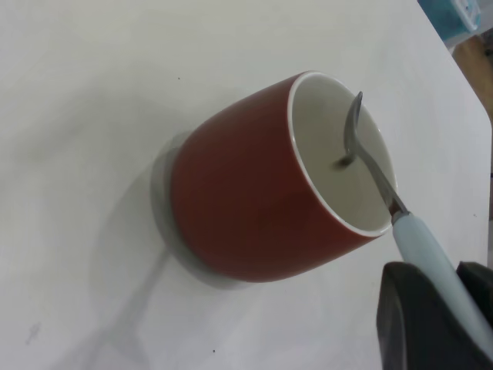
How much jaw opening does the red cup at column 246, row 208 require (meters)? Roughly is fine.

0.09 m

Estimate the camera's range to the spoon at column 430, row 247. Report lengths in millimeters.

127 mm

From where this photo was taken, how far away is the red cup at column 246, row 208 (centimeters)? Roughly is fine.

20 cm

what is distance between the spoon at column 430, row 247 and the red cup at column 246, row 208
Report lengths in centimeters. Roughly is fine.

9 cm

